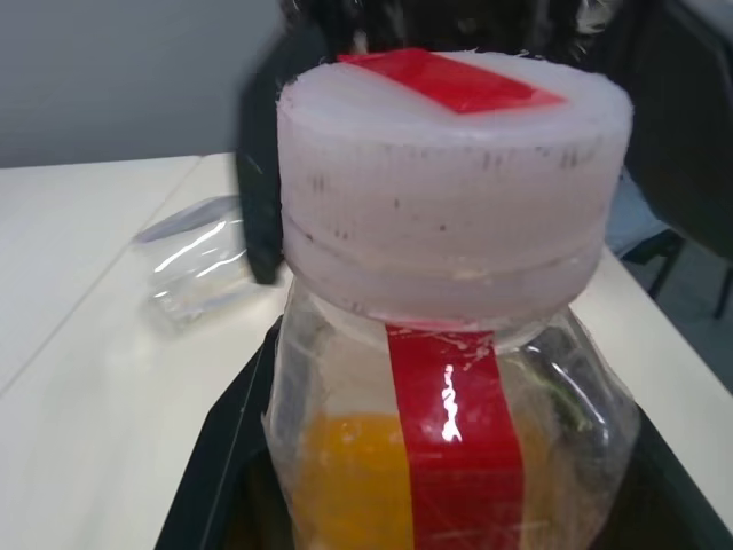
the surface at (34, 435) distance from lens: 0.237 metres
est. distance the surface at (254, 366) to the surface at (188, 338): 0.242 metres
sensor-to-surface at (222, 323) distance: 0.300 metres
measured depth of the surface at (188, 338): 0.291 metres
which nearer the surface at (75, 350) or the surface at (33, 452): the surface at (33, 452)
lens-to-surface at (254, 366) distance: 0.071 metres
